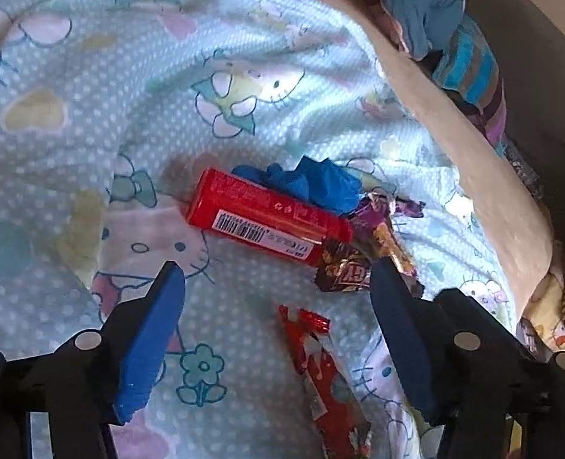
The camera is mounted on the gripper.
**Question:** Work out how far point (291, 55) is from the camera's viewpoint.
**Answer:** Roughly 13.8 inches.

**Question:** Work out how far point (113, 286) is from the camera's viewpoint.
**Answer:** Roughly 5.6 inches.

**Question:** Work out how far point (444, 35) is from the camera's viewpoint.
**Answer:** Roughly 37.4 inches.

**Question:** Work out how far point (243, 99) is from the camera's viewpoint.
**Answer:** Roughly 10.5 inches.

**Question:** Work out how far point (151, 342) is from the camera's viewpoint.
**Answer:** Roughly 3.3 inches.

